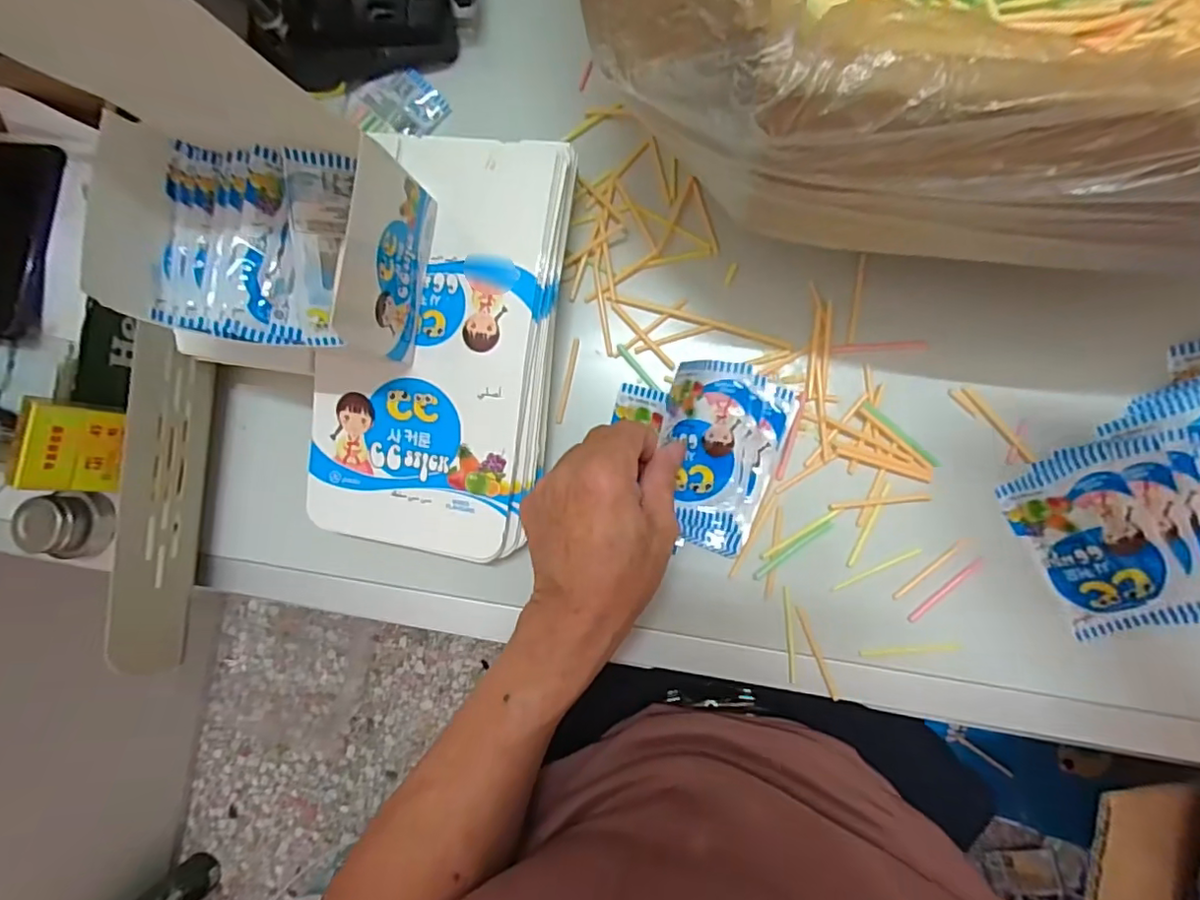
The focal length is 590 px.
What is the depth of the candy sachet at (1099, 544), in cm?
35.1
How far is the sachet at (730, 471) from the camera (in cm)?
37.3
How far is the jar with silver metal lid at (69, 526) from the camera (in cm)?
43.1
